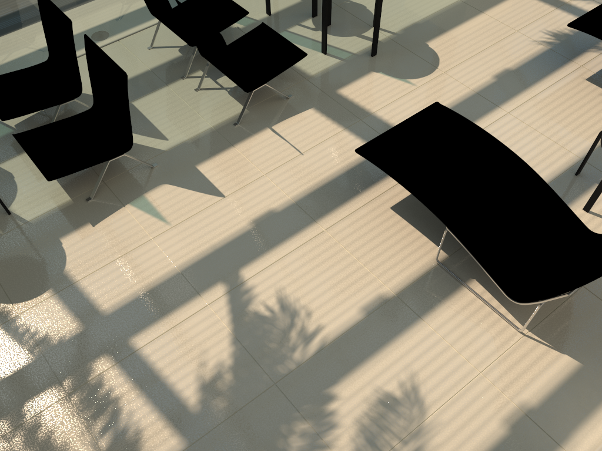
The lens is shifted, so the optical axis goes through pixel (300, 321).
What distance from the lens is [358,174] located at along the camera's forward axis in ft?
14.7

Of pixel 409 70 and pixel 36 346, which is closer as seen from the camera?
pixel 36 346

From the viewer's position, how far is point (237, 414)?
336 cm

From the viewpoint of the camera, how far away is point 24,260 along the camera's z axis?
13.3 ft

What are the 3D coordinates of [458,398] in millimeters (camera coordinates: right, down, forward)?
(1045, 515, 3394)

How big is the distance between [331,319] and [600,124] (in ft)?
10.8

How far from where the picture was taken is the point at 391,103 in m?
4.96

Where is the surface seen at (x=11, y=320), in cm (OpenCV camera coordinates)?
(-213, 0, 376)

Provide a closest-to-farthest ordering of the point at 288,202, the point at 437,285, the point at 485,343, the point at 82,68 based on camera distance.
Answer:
the point at 485,343 < the point at 437,285 < the point at 288,202 < the point at 82,68

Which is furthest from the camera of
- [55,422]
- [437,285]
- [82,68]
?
[82,68]

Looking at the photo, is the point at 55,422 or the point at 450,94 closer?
the point at 55,422

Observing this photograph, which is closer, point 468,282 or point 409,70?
point 468,282

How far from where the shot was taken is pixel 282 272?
395 cm

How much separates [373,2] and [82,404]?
5388mm

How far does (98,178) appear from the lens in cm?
431

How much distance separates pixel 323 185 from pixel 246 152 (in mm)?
803

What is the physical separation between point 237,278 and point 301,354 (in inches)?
32.4

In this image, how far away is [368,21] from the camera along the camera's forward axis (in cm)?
568

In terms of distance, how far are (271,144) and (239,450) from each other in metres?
2.83

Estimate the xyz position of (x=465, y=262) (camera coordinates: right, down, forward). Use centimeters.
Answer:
(127, -45, 396)

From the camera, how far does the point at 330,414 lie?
11.0ft

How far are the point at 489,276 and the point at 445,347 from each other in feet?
1.90

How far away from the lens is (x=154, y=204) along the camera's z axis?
4.34 metres
